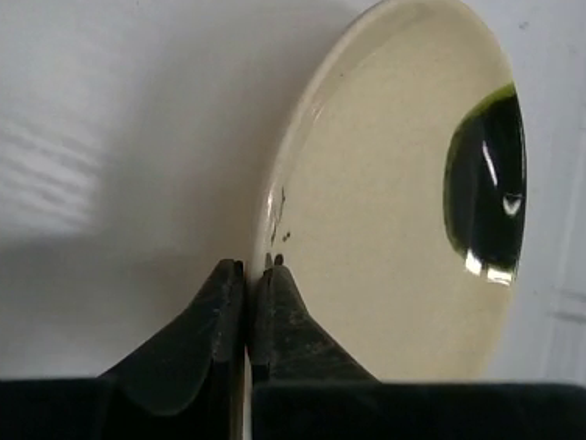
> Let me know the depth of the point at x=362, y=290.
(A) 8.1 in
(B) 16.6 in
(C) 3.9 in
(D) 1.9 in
A
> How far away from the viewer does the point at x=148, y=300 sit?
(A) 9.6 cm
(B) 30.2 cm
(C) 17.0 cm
C
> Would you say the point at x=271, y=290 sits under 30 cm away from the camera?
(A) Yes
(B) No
A
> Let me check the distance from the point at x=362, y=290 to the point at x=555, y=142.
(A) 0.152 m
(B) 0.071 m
A
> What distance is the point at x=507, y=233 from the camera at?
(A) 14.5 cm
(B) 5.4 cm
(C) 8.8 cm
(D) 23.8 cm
D
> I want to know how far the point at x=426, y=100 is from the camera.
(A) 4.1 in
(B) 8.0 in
B
